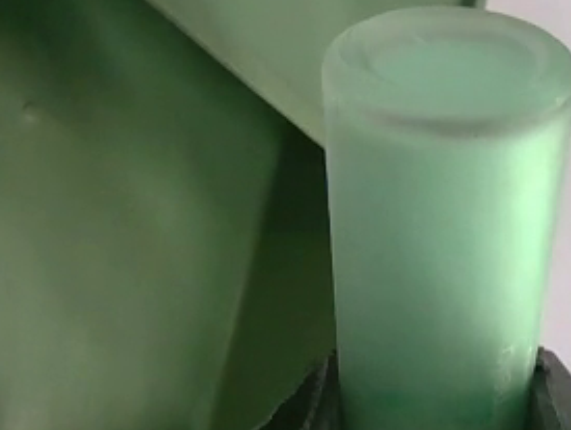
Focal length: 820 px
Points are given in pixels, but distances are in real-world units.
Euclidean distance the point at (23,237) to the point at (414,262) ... 13 cm
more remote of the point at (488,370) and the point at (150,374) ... the point at (150,374)
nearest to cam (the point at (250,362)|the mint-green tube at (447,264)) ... the mint-green tube at (447,264)
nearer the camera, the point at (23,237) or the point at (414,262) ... the point at (414,262)
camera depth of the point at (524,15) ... 56 cm
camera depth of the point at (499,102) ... 9 cm
